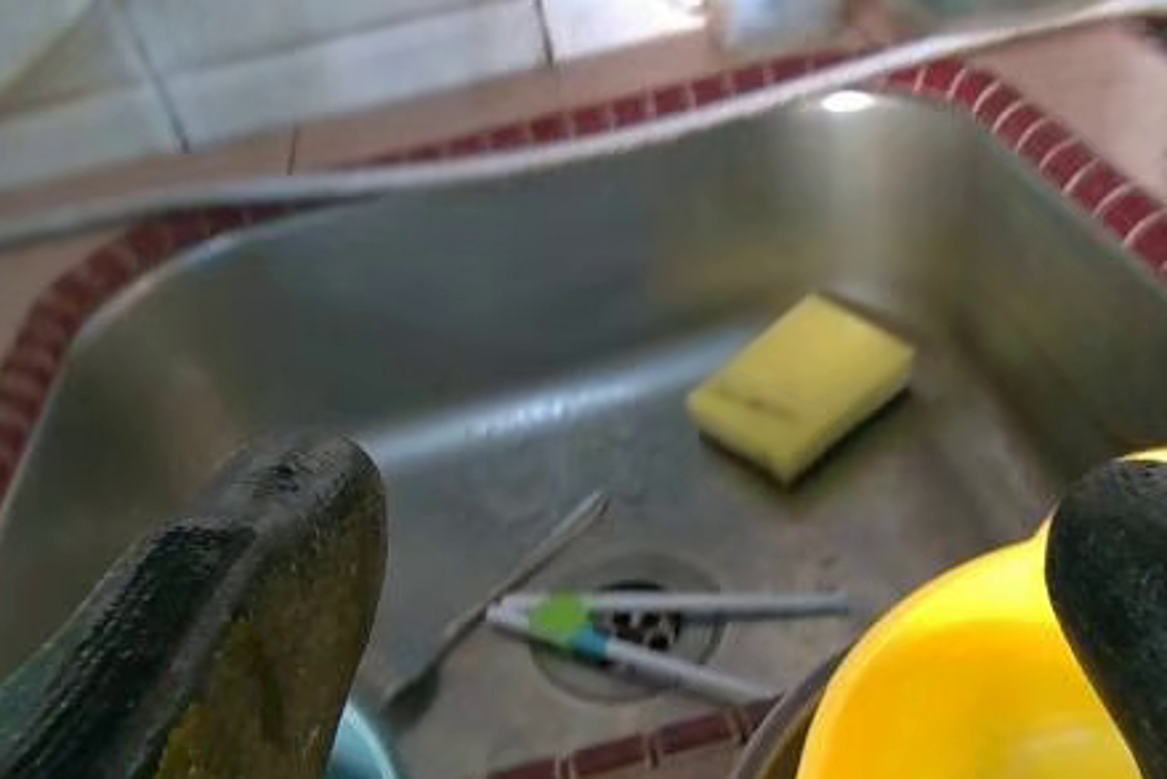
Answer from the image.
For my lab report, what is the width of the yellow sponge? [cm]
9.9 centimeters
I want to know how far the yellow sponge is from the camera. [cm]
52.6 centimeters
